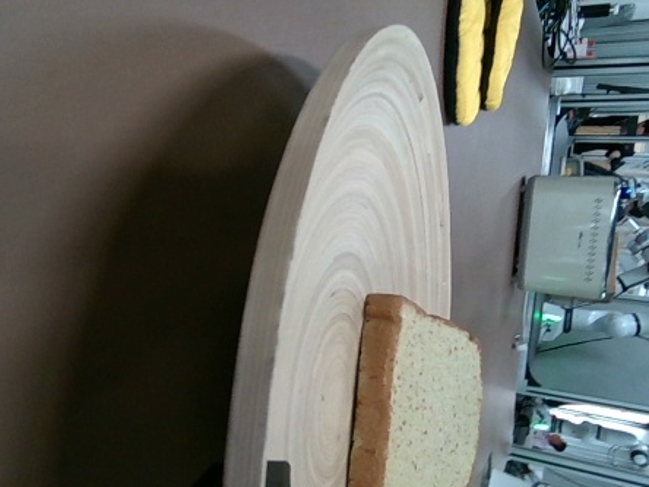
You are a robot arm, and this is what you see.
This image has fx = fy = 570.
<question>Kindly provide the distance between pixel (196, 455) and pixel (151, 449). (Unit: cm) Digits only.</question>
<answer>2.5</answer>
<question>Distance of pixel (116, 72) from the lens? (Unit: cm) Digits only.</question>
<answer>13.8</answer>
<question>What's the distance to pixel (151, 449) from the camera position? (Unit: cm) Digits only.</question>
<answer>16.0</answer>
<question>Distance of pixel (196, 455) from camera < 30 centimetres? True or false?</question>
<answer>true</answer>
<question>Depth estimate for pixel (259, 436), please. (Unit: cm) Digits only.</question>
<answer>10.2</answer>
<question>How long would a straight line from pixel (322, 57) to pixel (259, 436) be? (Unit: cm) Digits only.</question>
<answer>19.0</answer>
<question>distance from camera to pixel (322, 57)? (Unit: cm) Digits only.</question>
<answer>25.2</answer>
